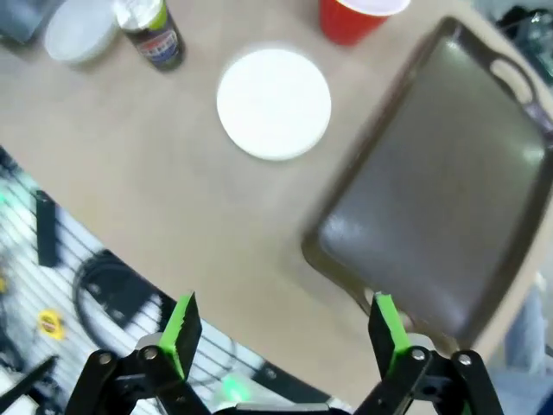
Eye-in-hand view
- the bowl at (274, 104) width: 4.6 in
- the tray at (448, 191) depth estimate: 14.1 in
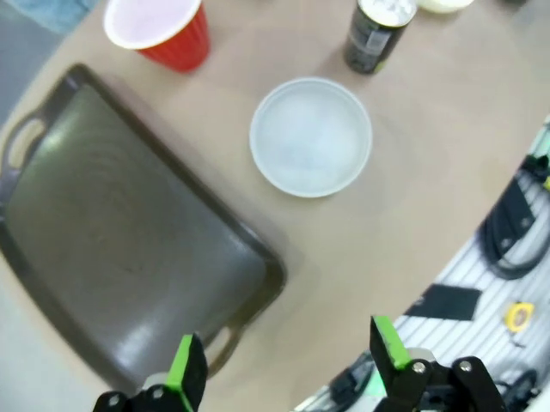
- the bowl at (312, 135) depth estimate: 12.7 in
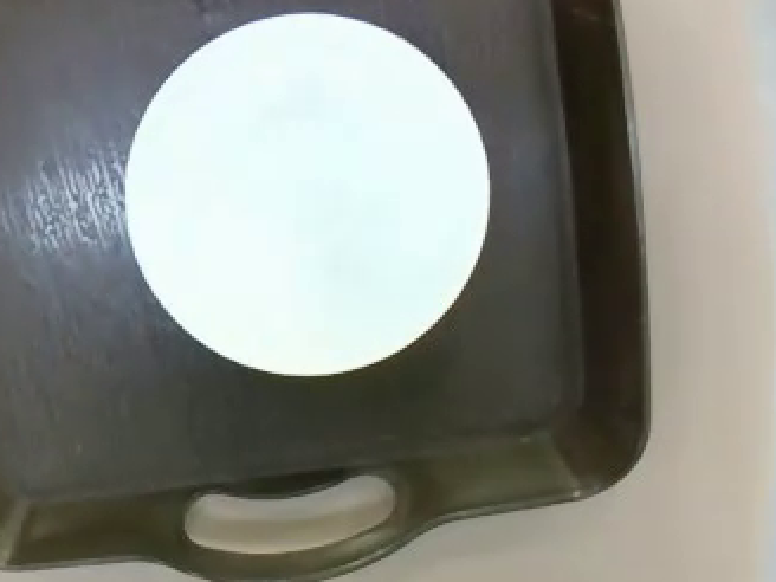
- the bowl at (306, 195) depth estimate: 10.2 in
